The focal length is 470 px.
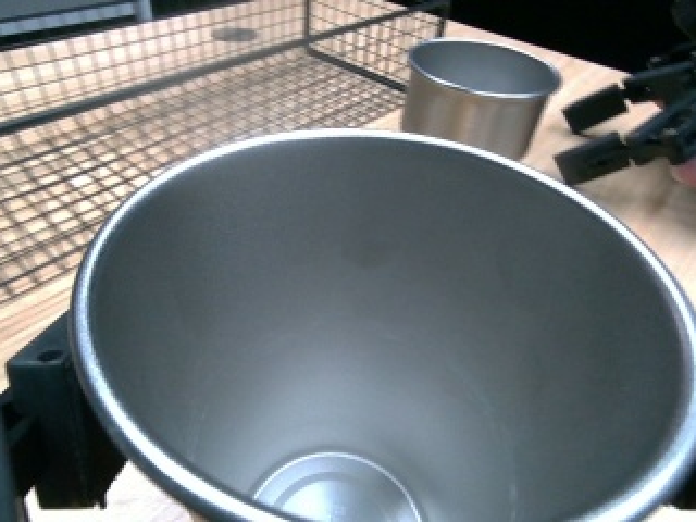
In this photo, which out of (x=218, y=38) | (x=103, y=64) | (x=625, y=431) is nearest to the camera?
(x=625, y=431)

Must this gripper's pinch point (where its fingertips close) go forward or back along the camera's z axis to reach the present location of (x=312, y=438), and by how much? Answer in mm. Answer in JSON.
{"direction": "forward", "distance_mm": 33}

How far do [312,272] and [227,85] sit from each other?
337 millimetres

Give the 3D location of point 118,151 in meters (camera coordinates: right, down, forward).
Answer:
(-0.153, -0.073, 0.303)

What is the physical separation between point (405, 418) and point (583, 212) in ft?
0.256

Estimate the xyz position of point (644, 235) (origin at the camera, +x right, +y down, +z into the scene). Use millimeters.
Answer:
(178, -15, 295)

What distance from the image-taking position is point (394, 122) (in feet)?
1.222

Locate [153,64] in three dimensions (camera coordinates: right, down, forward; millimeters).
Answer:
(-177, -178, 414)

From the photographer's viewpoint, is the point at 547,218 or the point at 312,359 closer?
the point at 547,218

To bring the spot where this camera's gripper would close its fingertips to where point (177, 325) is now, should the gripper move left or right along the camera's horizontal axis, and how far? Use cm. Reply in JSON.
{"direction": "left", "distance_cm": 3.3}

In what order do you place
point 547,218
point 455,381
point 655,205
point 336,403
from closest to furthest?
1. point 547,218
2. point 455,381
3. point 336,403
4. point 655,205

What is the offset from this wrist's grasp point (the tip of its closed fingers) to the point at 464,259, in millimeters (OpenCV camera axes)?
(23, -8, -13)

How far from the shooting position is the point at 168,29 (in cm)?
49.0

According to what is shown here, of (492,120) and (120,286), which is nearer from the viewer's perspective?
(120,286)

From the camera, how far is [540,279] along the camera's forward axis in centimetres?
9.0

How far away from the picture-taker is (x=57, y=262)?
0.226 m

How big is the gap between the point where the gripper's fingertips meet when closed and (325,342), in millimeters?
20

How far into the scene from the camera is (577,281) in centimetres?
8.3

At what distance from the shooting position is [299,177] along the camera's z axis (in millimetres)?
94

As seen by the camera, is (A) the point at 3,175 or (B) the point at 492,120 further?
(A) the point at 3,175

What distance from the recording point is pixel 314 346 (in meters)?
0.126

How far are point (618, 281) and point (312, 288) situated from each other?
6.3 cm

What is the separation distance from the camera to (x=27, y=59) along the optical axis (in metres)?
0.398

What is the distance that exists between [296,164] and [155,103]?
1.037 ft

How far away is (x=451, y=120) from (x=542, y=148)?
0.549ft

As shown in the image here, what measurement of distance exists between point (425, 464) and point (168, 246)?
9.4cm

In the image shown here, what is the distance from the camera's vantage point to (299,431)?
0.143 metres
